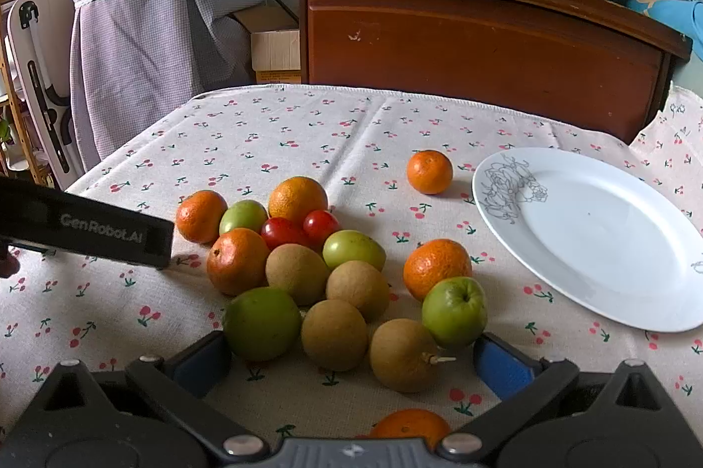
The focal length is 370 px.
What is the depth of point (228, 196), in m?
0.244
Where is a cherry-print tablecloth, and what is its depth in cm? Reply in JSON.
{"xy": [306, 128], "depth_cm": 33.5}
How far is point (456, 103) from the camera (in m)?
0.386
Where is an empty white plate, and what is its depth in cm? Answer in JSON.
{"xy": [606, 242], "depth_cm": 20.5}
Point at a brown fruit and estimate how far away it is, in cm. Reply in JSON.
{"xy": [403, 354], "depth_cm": 12.7}
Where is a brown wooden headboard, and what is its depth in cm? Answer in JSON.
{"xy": [481, 39], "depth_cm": 33.8}
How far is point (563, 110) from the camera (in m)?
0.356
